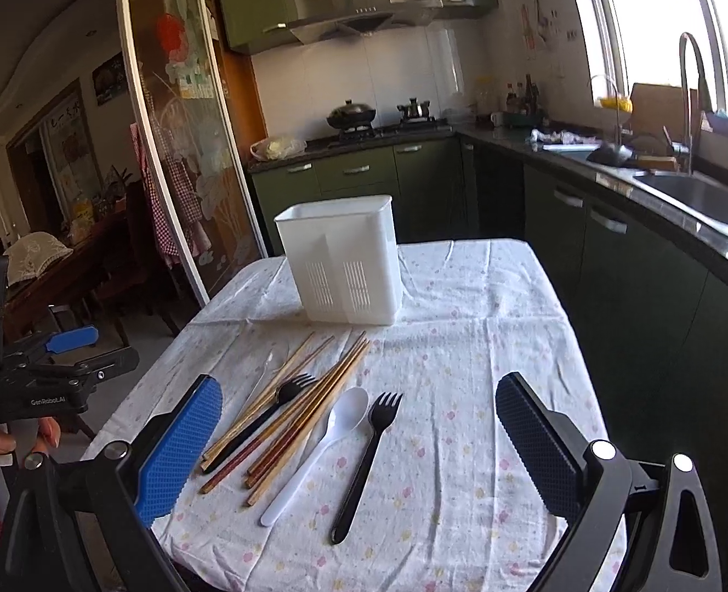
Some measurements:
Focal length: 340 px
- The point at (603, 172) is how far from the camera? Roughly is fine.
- around 64 centimeters
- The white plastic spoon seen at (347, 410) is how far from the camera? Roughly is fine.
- around 33 centimeters
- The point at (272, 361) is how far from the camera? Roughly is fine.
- around 42 centimeters
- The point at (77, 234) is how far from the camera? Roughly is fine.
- around 162 centimeters
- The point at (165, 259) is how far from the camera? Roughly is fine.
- around 152 centimeters
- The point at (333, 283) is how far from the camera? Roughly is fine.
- around 43 centimeters
